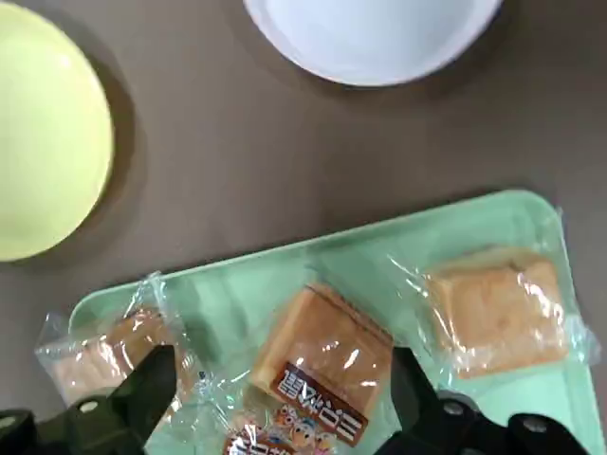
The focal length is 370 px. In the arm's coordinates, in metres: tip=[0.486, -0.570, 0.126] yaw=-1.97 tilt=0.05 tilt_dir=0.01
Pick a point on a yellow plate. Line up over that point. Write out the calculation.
Yellow plate: pixel (55, 122)
Spot straight below the gripper: (296, 304)
Gap right in the picture ≈ -0.184 m
Gap up in the picture ≈ 0.124 m
Picture right, in the arm's axes = (cos(yaw), sin(yaw)) = (cos(-1.97), sin(-1.97)) = (-0.389, -0.921)
Picture up, in the arm's axes = (-sin(yaw), cos(yaw)) = (0.921, -0.389)
Move = gap right × picture right + gap up × picture up = -0.184 × (-0.389, -0.921) + 0.124 × (0.921, -0.389) = (0.186, 0.121) m
Target = tip + move = (0.486, -0.570) + (0.186, 0.121) = (0.672, -0.449) m
Length of the move = √(0.186² + 0.121²) = 0.222 m
Lined up to begin with (within 0.02 m)? 0.222 ≥ 0.02, so no
